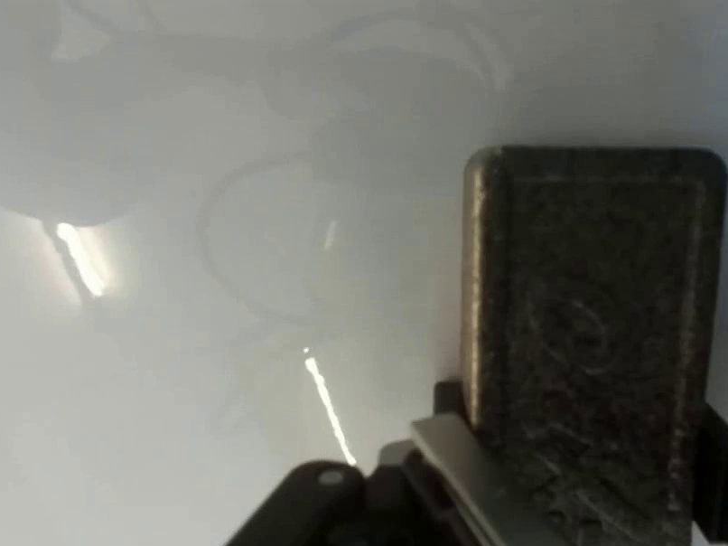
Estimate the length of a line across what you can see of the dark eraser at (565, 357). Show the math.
True size ≈ 5.0 cm
Edge pixels: (462, 355), (707, 361)
Size in the image = √((707 − 462)² + (361 − 355)²) = 245 px
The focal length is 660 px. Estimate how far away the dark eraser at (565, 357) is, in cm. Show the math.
Distance from the camera = focal length × true size ÷ size in the image = 660 × 5.0 ÷ 245 = 13.5 cm
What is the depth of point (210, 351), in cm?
16.1
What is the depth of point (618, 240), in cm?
12.9
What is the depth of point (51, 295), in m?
0.156
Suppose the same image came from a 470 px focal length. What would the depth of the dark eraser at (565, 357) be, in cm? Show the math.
Distance from the camera = focal length × true size ÷ size in the image = 470 × 5.0 ÷ 245 = 9.6 cm
